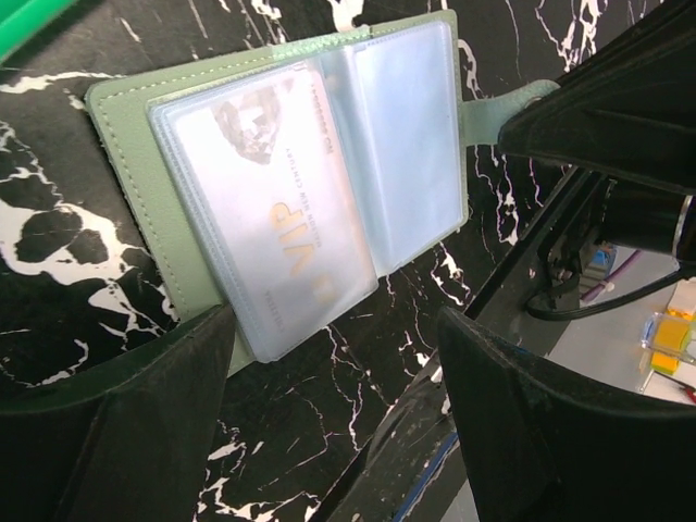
spatial distance the spot at pixel (417, 96) to the spot at pixel (131, 113) (inches) = 4.4
camera-to-spot at pixel (131, 113) distance (inches) = 4.6
measured distance the spot at pixel (669, 51) to the spot at pixel (502, 70) (inches) = 3.8
